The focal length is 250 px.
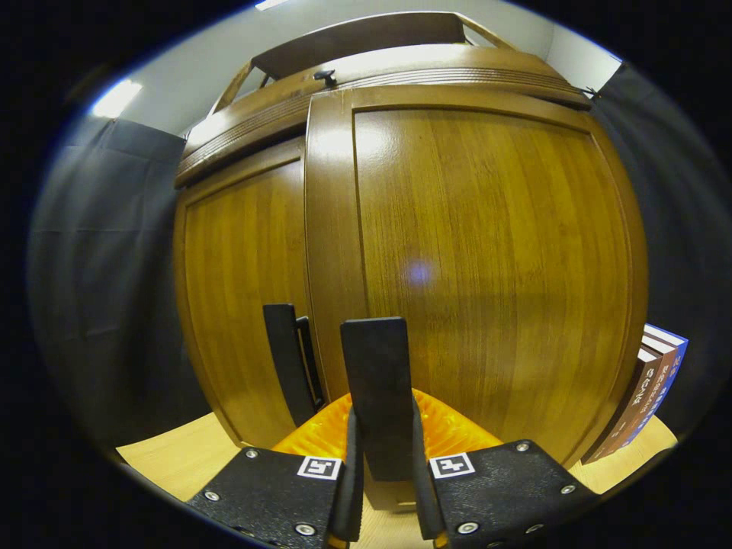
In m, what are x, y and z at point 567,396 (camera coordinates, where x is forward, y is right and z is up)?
(0.139, 0.185, -0.127)

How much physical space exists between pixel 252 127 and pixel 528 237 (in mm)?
324

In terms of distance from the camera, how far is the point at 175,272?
28.9 cm

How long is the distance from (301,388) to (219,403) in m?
0.25

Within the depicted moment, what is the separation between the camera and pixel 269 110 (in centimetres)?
22.2

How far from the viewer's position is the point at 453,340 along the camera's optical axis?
0.526 ft

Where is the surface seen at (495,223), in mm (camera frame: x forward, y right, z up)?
(149, 89, 41)

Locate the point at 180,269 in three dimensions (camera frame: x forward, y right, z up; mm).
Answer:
(285, -275, 10)

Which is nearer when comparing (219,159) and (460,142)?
(460,142)

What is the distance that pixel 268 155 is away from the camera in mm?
232

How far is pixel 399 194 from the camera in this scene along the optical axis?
0.16 m

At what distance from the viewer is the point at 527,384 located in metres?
0.15

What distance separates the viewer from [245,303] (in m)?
0.24

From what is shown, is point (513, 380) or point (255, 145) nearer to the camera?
point (513, 380)

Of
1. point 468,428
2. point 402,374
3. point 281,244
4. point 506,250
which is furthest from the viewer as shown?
point 281,244

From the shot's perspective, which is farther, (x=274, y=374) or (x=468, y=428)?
(x=274, y=374)

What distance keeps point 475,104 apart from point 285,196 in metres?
0.21

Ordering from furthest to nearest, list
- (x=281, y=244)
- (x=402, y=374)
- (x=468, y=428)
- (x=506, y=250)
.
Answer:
1. (x=281, y=244)
2. (x=506, y=250)
3. (x=402, y=374)
4. (x=468, y=428)

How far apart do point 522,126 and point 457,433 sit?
0.823 feet

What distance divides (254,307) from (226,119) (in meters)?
0.32

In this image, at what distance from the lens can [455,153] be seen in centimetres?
15.5

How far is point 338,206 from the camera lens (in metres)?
0.17

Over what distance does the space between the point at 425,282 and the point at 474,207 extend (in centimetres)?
6.9
